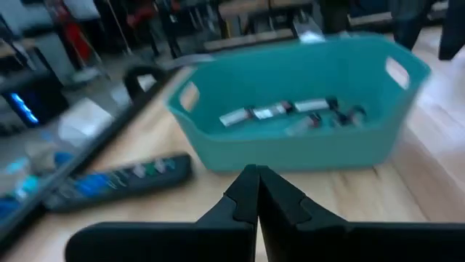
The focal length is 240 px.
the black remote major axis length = 0.140 metres
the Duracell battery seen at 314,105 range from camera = 0.285 metres
